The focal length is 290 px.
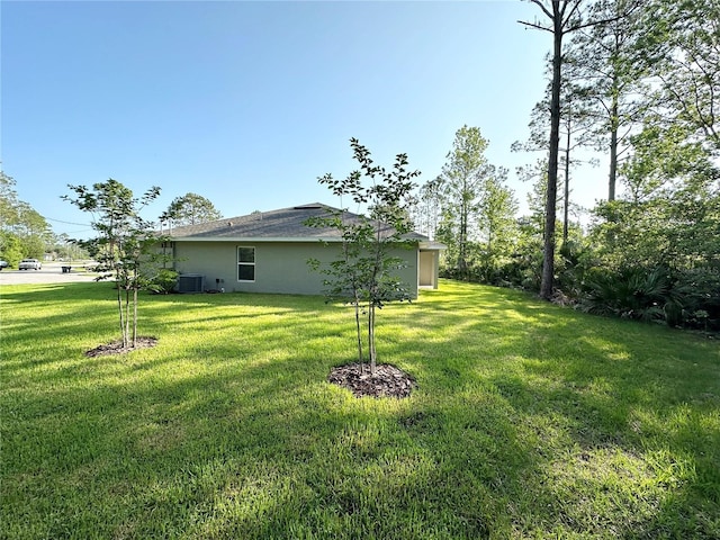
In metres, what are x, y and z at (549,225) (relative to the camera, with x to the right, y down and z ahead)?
(7.15, -1.68, 10.94)

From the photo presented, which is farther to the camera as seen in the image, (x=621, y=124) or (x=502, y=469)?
(x=621, y=124)

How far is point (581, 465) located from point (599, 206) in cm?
1125

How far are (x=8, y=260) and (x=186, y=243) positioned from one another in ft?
122

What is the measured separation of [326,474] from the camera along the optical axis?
2027mm

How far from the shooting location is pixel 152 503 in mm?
1774

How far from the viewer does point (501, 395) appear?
3.30 meters

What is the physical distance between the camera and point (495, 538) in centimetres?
160

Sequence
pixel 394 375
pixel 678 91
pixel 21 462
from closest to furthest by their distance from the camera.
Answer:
pixel 21 462, pixel 394 375, pixel 678 91

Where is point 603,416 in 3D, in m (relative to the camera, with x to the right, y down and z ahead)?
(2.44, 1.47, 2.90)

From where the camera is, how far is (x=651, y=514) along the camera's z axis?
1.80 metres

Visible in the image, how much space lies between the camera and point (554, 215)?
35.7 feet

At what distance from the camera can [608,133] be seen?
1418 cm

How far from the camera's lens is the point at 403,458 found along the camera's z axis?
2.21 metres

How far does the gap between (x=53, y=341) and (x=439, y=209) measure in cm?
2604

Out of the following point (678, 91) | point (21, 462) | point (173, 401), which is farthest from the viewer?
point (678, 91)

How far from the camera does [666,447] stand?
245 cm

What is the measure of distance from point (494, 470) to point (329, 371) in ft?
7.28

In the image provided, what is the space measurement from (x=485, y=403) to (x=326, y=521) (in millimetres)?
2093

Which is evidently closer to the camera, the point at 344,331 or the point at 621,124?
the point at 344,331

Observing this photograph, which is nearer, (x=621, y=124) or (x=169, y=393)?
(x=169, y=393)

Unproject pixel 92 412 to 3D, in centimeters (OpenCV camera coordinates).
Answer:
(-257, 137, 279)

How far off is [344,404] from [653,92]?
13542mm
